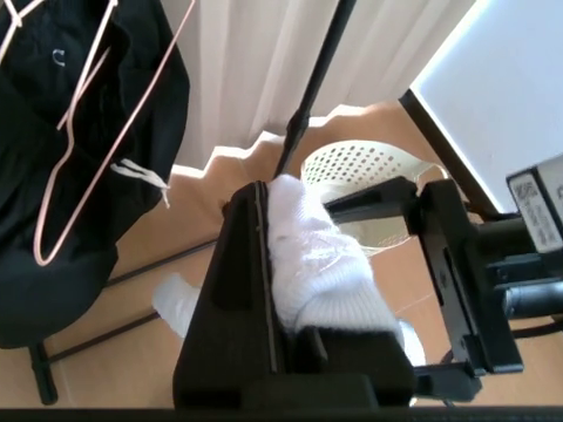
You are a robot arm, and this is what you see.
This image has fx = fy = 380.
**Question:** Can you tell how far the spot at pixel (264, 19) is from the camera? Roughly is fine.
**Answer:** 1029 millimetres

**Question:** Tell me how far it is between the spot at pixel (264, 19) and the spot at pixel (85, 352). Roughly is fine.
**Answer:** 1137 millimetres

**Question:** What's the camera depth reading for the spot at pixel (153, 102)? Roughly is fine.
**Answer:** 570 millimetres

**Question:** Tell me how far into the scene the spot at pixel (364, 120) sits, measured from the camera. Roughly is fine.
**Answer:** 1823 millimetres

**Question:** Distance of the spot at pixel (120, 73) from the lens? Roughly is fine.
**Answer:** 462 millimetres

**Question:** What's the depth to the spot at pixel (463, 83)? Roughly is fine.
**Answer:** 1562 millimetres

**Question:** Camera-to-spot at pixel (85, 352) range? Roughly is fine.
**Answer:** 1166 millimetres

